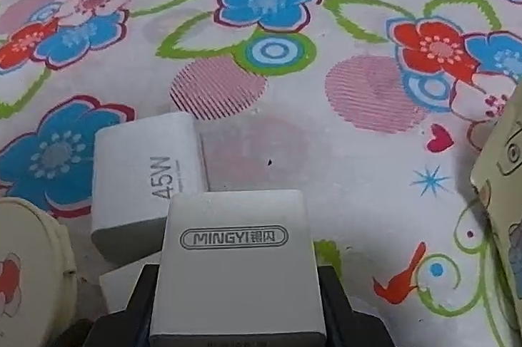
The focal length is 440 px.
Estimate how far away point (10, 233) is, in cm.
13.8
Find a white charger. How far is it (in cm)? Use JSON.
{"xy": [239, 291], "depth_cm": 9.7}
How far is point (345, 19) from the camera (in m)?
0.272
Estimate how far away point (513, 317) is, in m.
0.135
